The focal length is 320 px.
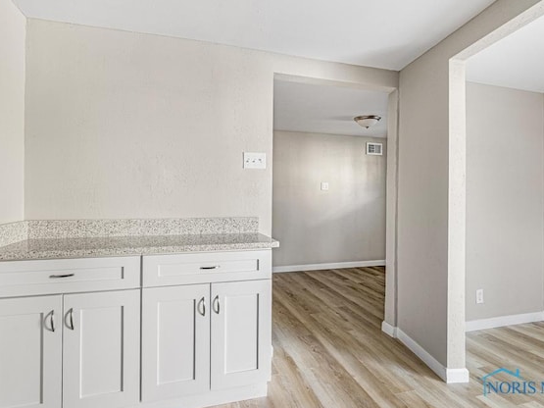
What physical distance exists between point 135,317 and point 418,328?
1.98m

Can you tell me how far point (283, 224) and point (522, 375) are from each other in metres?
3.37

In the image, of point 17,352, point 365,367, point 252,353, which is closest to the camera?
point 17,352

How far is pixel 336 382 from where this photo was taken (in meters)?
2.04

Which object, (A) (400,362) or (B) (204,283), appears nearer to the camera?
(B) (204,283)

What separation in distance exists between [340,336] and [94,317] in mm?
1917

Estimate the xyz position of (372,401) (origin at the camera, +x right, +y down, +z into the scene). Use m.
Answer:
(0.58, 1.14, 1.84)

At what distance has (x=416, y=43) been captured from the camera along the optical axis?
220cm

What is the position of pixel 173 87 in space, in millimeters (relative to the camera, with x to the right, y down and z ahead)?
(-659, -782, 2162)

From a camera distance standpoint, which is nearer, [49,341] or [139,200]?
[49,341]

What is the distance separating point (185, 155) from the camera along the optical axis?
2.19 m

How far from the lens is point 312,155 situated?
203 inches

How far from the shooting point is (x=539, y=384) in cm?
202

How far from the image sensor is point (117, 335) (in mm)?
1638

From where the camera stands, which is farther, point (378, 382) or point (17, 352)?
point (378, 382)

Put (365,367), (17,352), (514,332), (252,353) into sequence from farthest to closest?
(514,332), (365,367), (252,353), (17,352)

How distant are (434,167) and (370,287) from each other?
2.46m

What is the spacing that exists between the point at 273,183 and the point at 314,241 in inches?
45.7

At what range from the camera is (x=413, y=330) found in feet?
8.12

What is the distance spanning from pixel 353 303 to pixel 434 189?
1.85 m

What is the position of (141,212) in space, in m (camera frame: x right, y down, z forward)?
(-0.85, 0.05, 2.10)

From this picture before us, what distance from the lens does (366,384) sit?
6.59ft

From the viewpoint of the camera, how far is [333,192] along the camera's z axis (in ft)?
17.4
